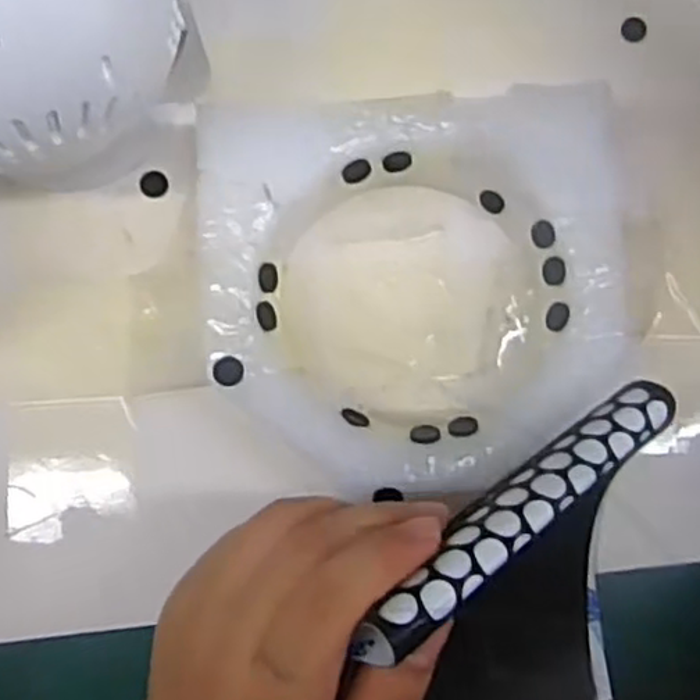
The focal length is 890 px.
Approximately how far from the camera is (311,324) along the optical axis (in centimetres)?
33.6

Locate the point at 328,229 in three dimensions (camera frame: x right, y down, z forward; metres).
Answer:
(-0.008, -0.045, 0.340)

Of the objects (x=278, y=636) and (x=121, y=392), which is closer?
(x=278, y=636)

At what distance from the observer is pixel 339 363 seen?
0.337 metres

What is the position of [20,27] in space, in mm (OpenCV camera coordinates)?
(-89, -88, 252)

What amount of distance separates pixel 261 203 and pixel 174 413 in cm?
8.4

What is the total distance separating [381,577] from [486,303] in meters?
0.150

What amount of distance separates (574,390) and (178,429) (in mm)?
143

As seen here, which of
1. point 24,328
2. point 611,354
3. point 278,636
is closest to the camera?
point 278,636

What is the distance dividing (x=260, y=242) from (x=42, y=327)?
0.304ft

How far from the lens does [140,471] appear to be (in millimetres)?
328

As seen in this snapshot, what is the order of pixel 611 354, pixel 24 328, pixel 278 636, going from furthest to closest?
pixel 24 328
pixel 611 354
pixel 278 636

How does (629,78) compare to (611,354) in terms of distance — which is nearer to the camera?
(611,354)

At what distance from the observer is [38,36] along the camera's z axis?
0.833 ft

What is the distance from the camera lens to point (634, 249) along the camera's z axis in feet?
1.130

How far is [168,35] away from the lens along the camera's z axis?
27.6 centimetres

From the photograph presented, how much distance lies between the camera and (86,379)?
0.332m

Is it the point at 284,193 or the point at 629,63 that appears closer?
the point at 284,193

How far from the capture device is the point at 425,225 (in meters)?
0.343

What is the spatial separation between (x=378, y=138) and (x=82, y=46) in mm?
99

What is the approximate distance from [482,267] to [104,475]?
0.160 meters

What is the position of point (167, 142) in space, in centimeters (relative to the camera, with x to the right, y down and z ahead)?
(-6.8, -7.7, 34.1)

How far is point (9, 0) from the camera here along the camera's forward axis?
0.249m
